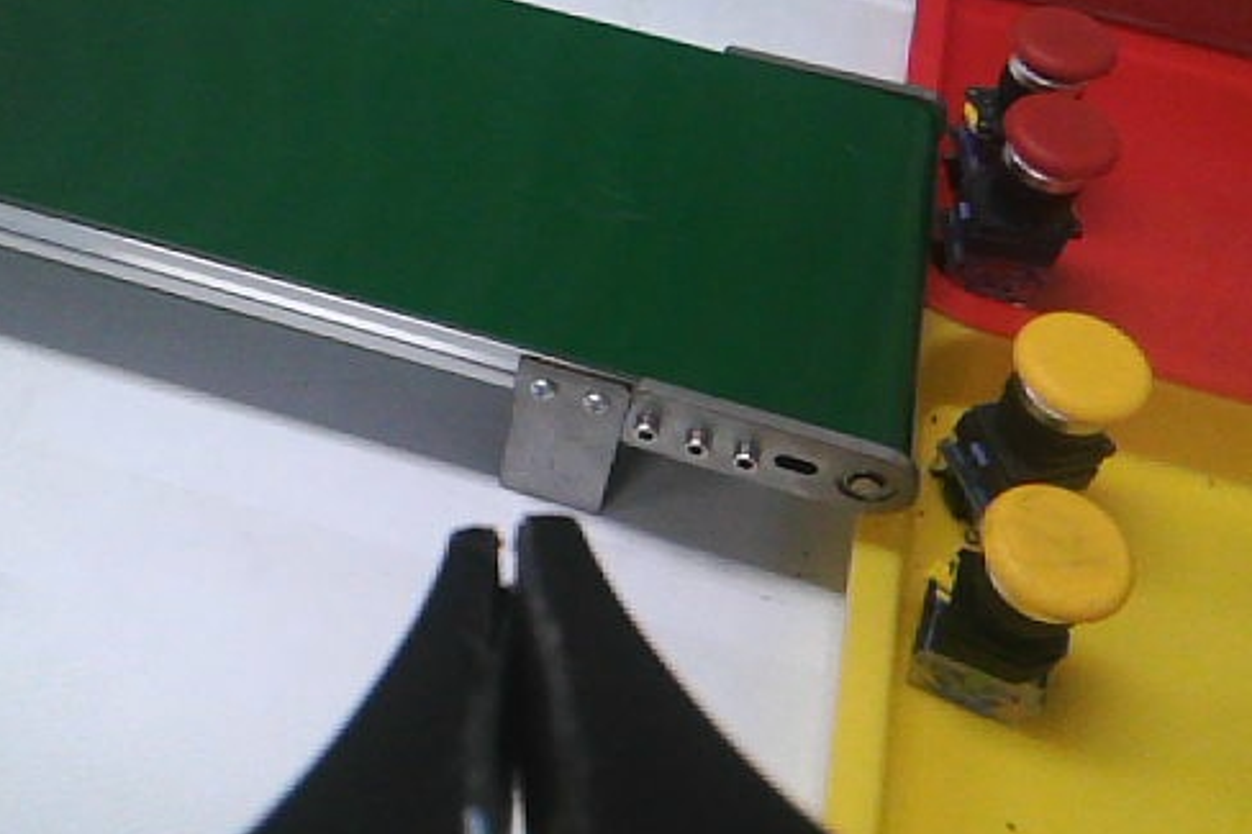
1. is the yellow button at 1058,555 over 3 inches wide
No
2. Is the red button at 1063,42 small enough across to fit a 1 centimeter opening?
No
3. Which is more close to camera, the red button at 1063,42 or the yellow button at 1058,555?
Pretty sure it's the yellow button.
